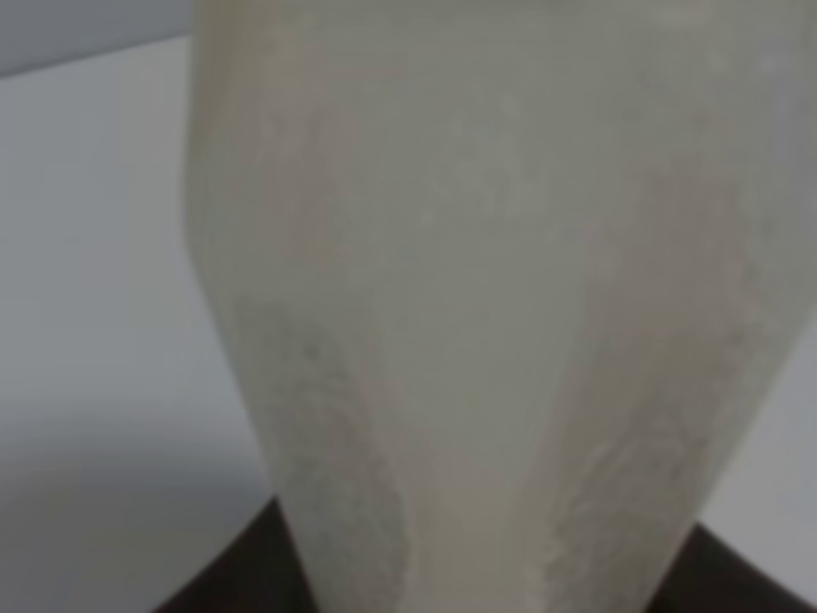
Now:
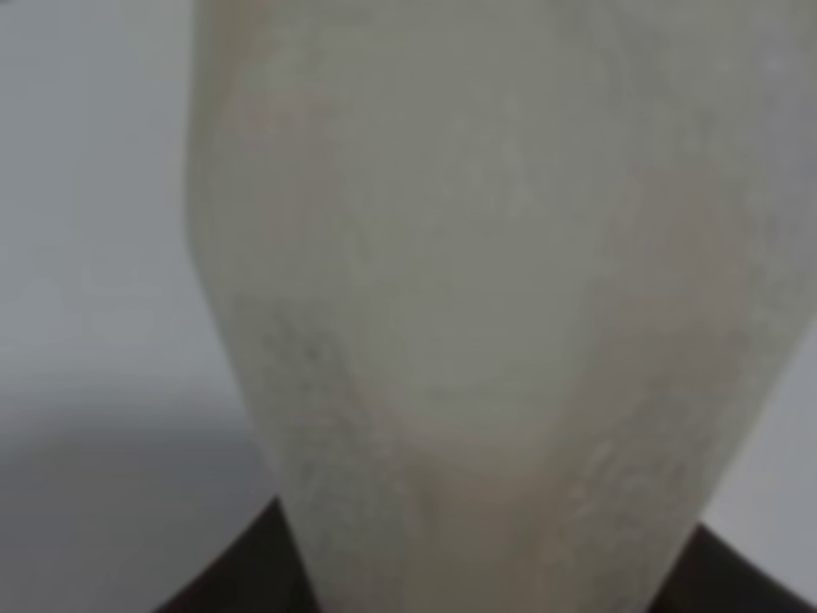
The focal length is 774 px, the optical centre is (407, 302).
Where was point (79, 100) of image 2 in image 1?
[221, 184]
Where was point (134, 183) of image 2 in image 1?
[268, 259]
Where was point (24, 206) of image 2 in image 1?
[180, 277]
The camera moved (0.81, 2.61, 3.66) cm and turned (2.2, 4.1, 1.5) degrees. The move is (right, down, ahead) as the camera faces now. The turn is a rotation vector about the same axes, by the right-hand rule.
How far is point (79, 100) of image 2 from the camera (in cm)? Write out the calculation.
Match in image 1: (221, 184)
Lens distortion: small
Without the rotation = (221, 184) rotated by (-2.2, -4.1, -1.5) degrees = (160, 218)
Disparity in y = 218 - 100 = 118 px
Pixels from centre = 218 - 302 = -84 px
Depth = (focal length * move down - pixels from centre * move ahead) / disparity = (774 * 2.61 - (-84) * 3.66) / 118 = (2020.14 - (-307.44)) / 118 = 2327.58 / 118 = 19.7 cm
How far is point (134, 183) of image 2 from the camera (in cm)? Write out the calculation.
Match in image 1: (268, 259)
Lens distortion: small
Without the rotation = (268, 259) rotated by (-2.2, -4.1, -1.5) degrees = (209, 293)
Disparity in y = 293 - 183 = 110 px
Pixels from centre = 293 - 302 = -9 px
Depth = (focal length * move down - pixels from centre * move ahead) / disparity = (774 * 2.61 - (-9) * 3.66) / 110 = (2020.14 - (-32.94)) / 110 = 2053.08 / 110 = 18.7 cm
